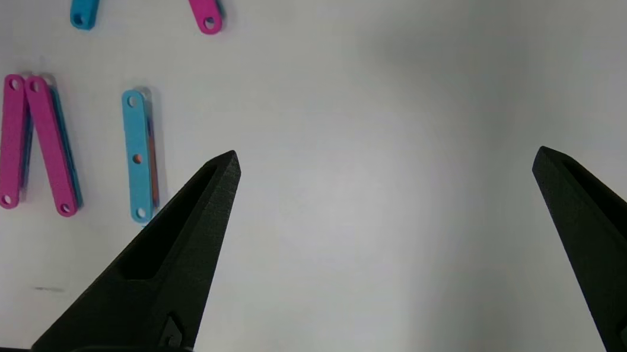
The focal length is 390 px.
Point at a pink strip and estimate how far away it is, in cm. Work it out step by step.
Position in the image: (37, 88)
Edges: (34, 76), (68, 216)
Span in the image = sqrt((68 - 34)^2 + (216 - 76)^2) = 144 px
True span: about 12.9 cm
Distance from the camera = focal length * true span / span in the image = 390 * 12.9 / 144 = 34.9 cm
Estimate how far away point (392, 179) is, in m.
0.329
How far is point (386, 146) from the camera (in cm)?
32.4
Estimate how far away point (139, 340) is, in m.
0.070
